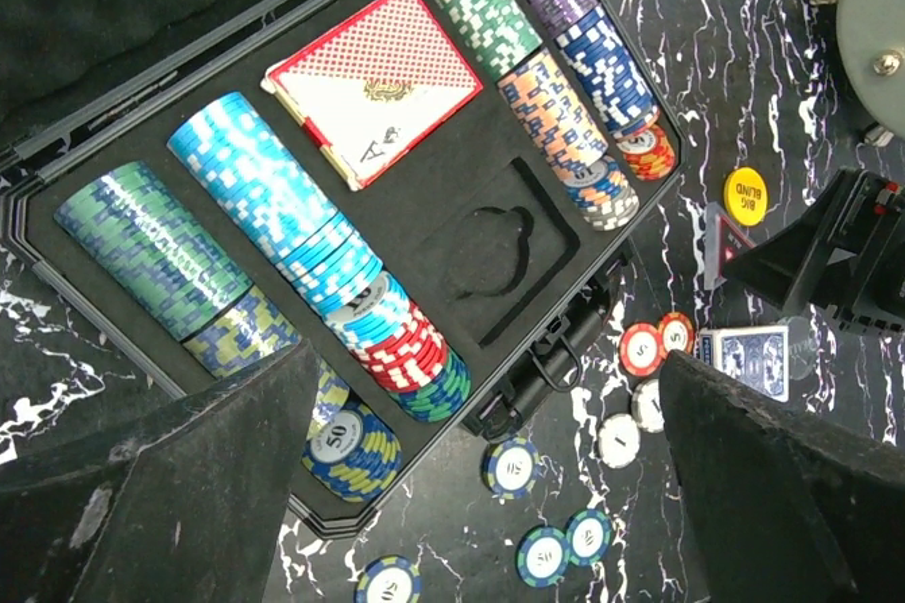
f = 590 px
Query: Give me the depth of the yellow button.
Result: ~49.9 centimetres
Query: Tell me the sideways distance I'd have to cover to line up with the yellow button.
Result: right: 22.1 centimetres
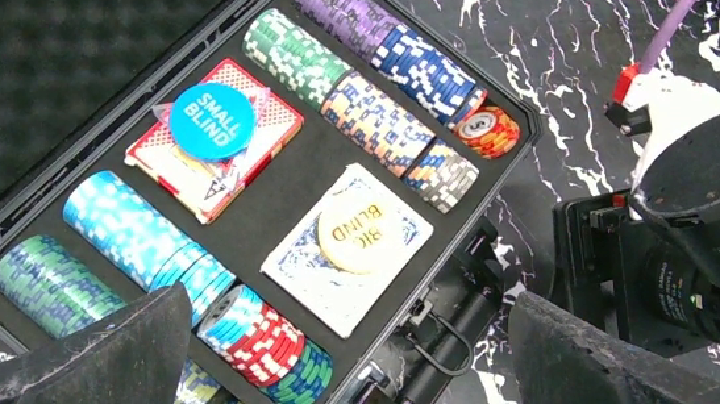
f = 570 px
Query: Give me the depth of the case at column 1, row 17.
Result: ~32.0 centimetres
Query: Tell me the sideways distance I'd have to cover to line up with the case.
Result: left: 19.8 centimetres
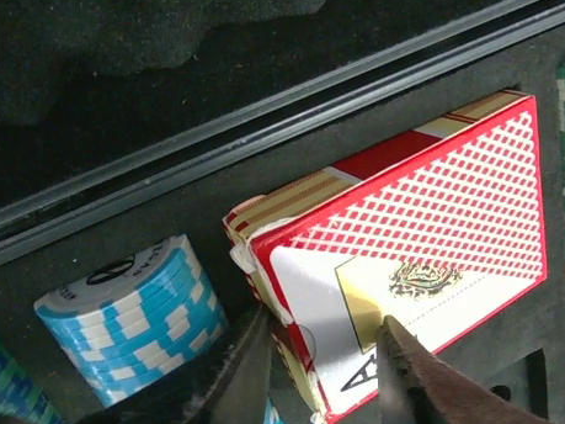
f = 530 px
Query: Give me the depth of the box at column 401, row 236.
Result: ~14.0 centimetres
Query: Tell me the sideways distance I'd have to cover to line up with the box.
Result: right: 2.2 centimetres
